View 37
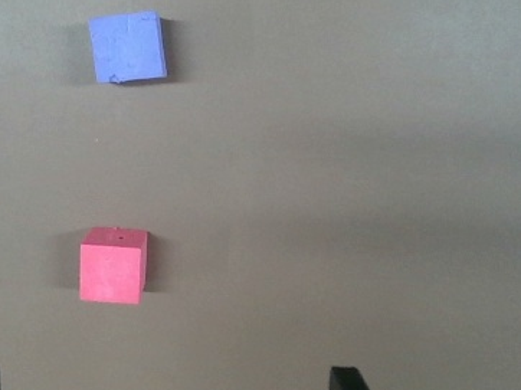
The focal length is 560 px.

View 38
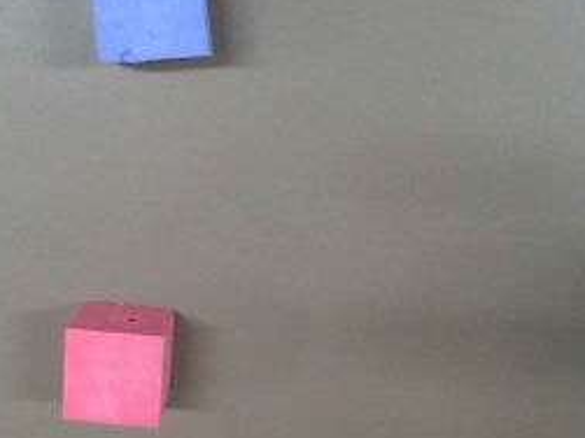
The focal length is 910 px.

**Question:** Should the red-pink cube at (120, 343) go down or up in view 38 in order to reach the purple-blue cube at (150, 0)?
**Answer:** up

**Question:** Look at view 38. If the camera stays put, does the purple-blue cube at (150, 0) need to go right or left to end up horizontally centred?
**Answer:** right

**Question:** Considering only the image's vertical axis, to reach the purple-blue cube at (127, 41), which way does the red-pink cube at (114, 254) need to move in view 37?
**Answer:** up

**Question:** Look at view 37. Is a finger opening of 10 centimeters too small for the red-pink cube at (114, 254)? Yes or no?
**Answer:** no

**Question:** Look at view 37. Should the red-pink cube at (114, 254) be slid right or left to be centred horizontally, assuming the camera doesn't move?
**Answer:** right

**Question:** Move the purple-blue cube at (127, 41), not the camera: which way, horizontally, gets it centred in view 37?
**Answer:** right

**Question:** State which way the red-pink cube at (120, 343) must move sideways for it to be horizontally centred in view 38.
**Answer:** right

